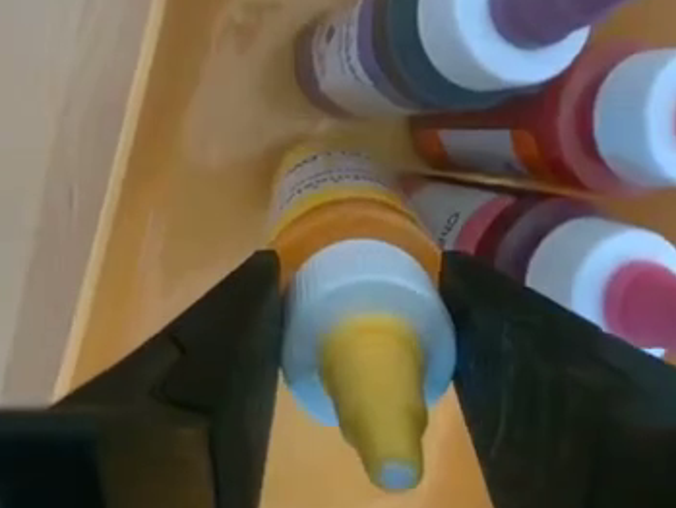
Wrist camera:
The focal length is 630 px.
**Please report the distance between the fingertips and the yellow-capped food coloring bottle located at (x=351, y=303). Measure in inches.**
roughly 0.8 inches

